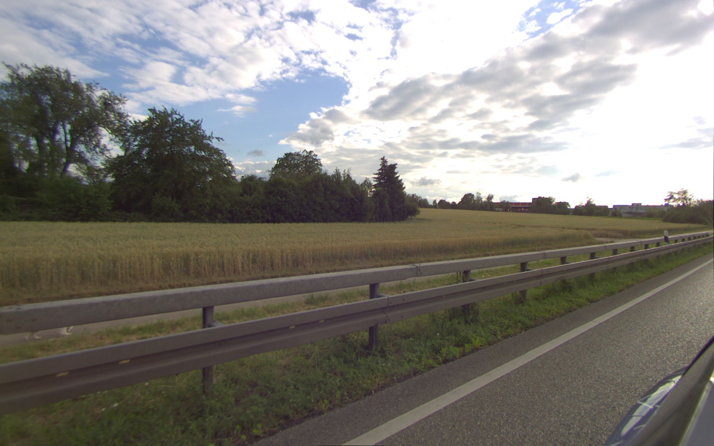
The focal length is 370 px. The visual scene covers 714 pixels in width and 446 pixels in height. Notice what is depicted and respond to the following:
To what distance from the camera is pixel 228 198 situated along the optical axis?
125 ft

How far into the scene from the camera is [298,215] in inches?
1599

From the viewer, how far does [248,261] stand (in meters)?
14.0

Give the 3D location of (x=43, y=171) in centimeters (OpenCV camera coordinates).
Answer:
(-2608, -386, 3121)

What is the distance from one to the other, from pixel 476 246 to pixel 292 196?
73.5 feet

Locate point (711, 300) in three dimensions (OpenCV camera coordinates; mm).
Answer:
(6817, 1497, 6995)

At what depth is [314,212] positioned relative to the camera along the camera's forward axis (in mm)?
41854

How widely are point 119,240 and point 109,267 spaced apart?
4.12 metres

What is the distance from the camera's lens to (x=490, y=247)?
23.8m

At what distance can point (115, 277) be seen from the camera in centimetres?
1092

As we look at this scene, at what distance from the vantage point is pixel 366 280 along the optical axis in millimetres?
14016

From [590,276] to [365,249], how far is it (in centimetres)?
987

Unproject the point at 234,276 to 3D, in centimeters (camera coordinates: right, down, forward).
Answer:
(-401, 189, 1259)

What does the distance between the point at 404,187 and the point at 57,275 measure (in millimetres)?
48519

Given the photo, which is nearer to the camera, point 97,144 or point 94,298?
point 94,298

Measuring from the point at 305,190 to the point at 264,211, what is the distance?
606cm

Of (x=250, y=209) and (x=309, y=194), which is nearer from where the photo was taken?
(x=250, y=209)

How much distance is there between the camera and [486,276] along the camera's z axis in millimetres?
15188

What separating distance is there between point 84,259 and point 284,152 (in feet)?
174

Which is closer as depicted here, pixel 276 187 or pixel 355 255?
pixel 355 255

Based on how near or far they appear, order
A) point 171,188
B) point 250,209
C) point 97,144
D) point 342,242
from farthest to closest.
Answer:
point 97,144, point 250,209, point 171,188, point 342,242

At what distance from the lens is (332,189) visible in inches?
1779

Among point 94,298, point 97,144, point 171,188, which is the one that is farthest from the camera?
point 97,144
